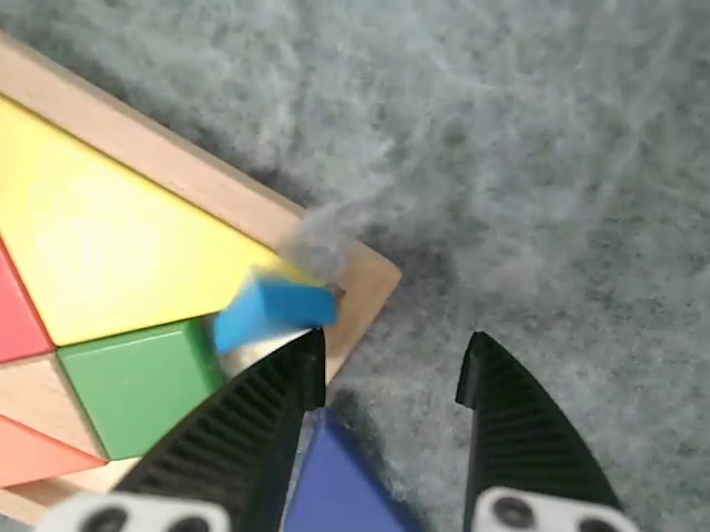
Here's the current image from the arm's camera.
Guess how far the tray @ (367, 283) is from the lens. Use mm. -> Approximately 121mm
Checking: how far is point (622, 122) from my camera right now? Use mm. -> Approximately 115mm
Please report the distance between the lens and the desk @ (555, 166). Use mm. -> Approximately 119mm
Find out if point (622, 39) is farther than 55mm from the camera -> Yes
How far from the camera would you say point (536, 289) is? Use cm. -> Approximately 13.0cm
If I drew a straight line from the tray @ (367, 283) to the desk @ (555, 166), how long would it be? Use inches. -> Approximately 2.0in
